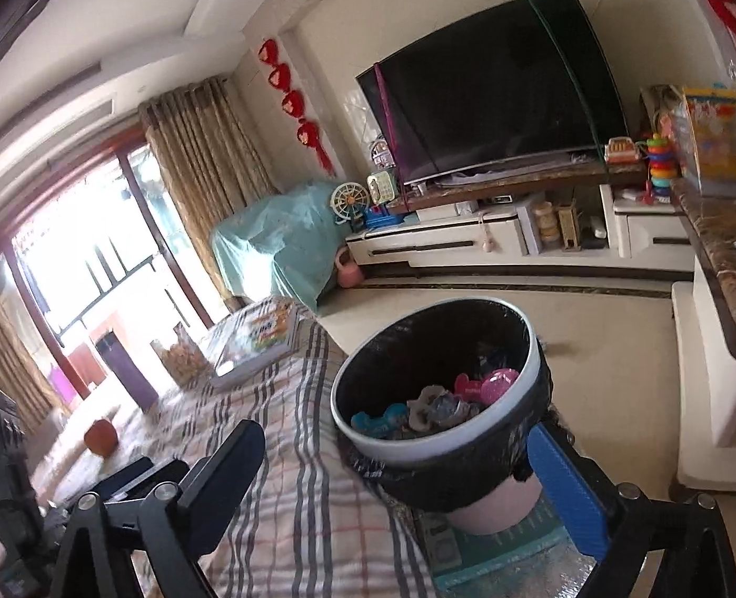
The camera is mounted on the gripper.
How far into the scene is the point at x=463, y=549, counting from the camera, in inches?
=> Somewhere near 11.8 in.
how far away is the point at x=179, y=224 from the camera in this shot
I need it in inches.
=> It's about 98.0 in away.
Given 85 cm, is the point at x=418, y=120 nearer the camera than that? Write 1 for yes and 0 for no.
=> 0
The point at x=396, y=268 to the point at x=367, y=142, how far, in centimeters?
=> Just about 88.7 cm.
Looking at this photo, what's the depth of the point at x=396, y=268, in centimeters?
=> I'd estimate 194.1 cm.
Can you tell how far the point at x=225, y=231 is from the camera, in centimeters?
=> I'd say 232.6 cm.
